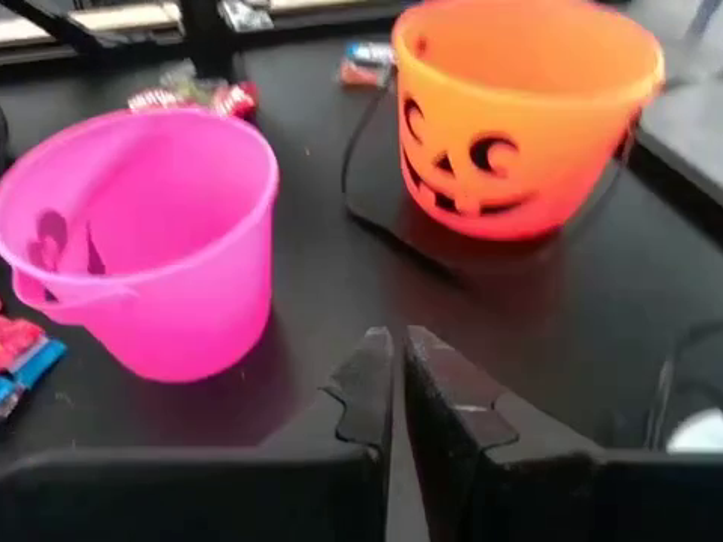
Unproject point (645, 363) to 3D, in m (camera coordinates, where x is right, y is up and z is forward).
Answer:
(0.186, -0.061, 0.321)

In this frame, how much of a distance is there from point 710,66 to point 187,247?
2.710 metres

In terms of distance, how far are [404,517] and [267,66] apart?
524mm

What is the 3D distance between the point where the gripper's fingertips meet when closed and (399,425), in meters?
0.195

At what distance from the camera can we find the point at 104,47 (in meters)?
0.579

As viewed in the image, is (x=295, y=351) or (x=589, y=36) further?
(x=589, y=36)

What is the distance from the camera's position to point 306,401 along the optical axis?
29.9cm

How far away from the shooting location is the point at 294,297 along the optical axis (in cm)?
35.3

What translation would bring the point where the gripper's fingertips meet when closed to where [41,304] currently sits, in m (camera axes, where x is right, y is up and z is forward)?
(-0.159, 0.002, 0.116)

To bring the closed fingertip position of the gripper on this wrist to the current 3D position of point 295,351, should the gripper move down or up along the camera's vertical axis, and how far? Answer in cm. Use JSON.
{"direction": "down", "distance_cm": 3.5}

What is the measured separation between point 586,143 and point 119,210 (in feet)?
0.996

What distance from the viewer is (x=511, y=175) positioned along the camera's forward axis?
32.1cm

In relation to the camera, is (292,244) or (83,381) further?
(292,244)

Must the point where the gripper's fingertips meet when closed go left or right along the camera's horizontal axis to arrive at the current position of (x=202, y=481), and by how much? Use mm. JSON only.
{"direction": "left", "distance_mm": 19}

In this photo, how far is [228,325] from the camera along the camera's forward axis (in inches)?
10.92

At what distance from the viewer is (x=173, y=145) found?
31.3 centimetres

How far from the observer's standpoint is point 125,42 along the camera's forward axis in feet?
1.921

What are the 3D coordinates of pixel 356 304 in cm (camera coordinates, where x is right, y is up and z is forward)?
(-0.4, -2.4, 34.9)

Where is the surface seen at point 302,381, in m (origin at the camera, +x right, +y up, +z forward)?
(-0.038, -0.070, 0.307)

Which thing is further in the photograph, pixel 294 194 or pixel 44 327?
pixel 294 194

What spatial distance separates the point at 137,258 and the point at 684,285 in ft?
1.320

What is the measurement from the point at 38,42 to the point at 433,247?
574mm

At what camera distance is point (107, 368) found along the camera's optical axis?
310 millimetres

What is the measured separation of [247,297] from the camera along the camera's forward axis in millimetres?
275

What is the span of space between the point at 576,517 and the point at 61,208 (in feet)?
1.049

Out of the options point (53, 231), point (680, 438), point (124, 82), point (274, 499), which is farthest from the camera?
point (124, 82)

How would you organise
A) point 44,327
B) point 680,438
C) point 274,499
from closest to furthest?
point 274,499
point 680,438
point 44,327
